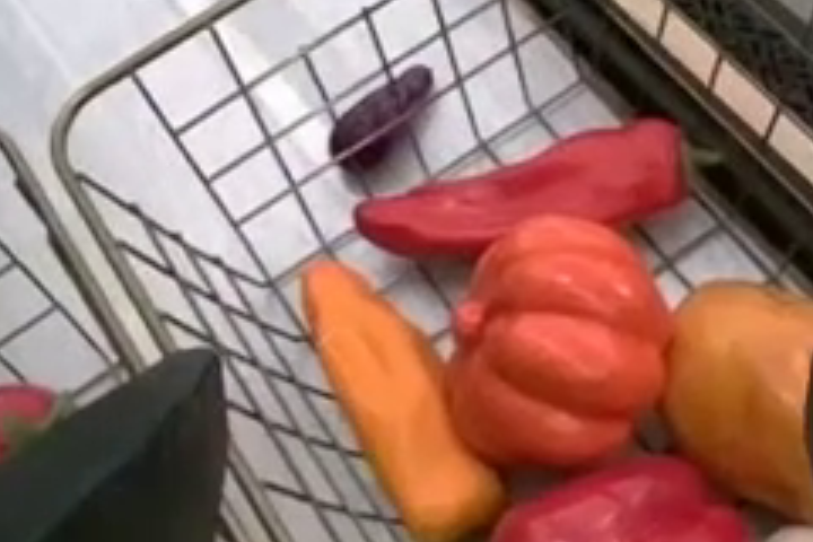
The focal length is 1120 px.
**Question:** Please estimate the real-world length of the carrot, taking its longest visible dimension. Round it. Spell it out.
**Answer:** five inches

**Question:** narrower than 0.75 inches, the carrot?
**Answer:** no

